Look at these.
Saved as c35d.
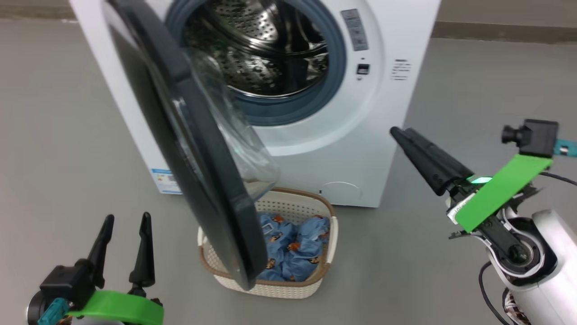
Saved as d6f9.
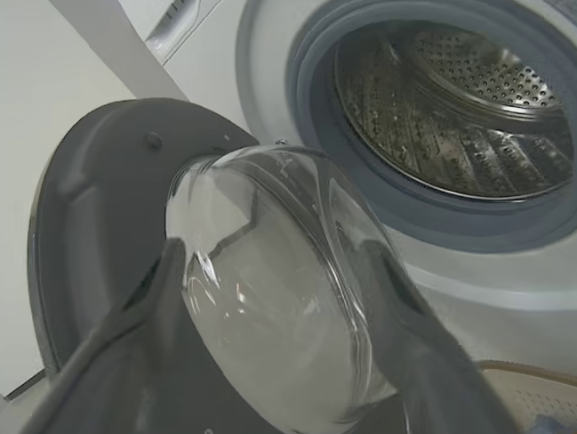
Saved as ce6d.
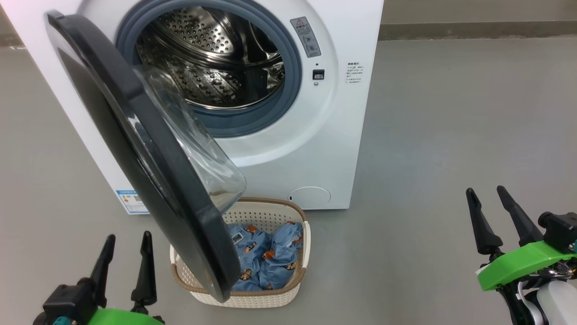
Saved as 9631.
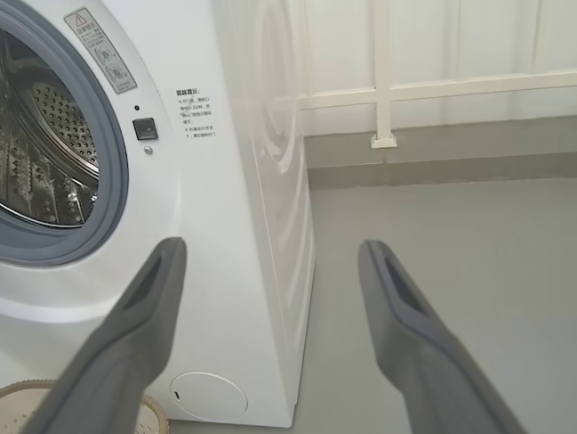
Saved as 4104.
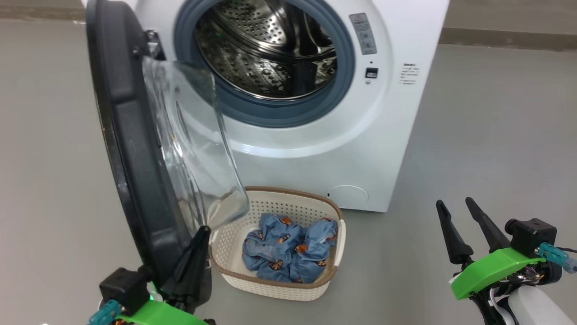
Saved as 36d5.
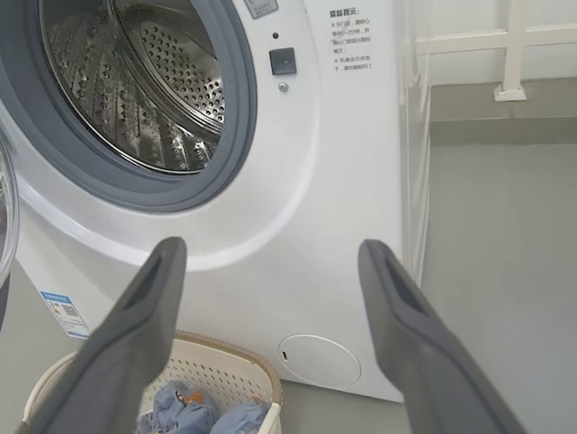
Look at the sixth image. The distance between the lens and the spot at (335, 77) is 35.5 centimeters.
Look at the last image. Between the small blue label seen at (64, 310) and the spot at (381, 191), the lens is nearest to the spot at (381, 191).
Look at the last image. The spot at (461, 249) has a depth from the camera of 83.2 centimeters.
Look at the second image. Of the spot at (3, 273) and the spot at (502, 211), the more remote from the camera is the spot at (3, 273).
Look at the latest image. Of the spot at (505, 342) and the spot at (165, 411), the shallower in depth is the spot at (165, 411).
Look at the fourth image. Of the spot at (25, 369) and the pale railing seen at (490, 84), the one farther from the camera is the pale railing seen at (490, 84).
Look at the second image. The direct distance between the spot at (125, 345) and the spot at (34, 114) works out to 132.7 centimeters.
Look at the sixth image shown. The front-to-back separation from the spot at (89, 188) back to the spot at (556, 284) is 18.4 centimeters.
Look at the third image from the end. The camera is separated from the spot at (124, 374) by 7.4 centimeters.
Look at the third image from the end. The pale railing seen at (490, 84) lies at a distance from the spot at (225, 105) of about 102.3 centimeters.
